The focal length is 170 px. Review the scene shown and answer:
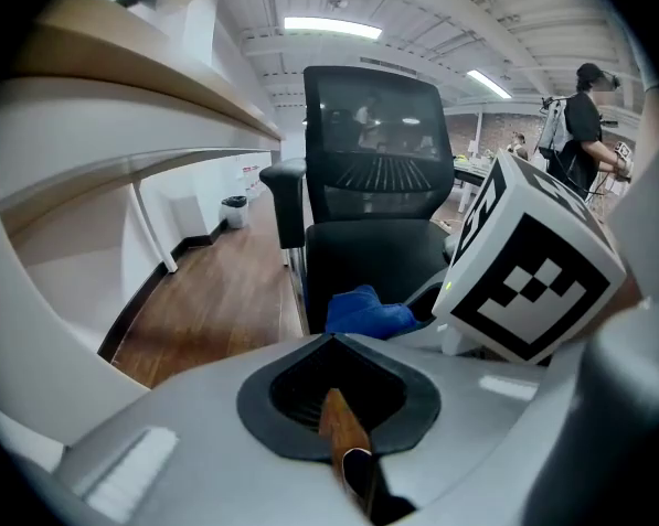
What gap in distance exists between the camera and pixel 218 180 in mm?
1310

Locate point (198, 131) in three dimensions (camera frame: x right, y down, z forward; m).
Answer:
(-0.139, -0.138, 0.119)

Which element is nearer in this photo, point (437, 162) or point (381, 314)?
point (381, 314)

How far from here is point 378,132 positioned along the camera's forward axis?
40.9 cm

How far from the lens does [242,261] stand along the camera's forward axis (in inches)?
44.09

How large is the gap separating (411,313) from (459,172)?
0.550 m

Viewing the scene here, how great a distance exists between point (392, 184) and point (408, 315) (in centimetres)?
45.4

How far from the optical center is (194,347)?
0.586 m

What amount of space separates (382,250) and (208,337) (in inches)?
32.37

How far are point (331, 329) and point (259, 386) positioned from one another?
0.161 meters

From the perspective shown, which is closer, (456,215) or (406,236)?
(406,236)

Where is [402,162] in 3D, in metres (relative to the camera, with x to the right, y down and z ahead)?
(0.228, -0.311, 0.445)

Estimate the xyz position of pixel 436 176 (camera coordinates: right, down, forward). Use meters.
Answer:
(0.352, -0.279, 0.453)

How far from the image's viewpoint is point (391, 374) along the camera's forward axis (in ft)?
0.211

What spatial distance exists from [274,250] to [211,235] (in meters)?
0.637

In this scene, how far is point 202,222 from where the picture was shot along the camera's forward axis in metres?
1.159

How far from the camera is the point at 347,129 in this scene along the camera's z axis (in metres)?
0.394

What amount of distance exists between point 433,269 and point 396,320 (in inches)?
10.64

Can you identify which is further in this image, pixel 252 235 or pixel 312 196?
pixel 252 235

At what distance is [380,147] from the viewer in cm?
42.4

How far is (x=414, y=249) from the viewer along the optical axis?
0.424 meters

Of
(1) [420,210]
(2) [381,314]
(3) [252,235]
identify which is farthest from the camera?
(3) [252,235]

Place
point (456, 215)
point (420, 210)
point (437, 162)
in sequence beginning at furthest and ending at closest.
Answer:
point (456, 215) → point (420, 210) → point (437, 162)
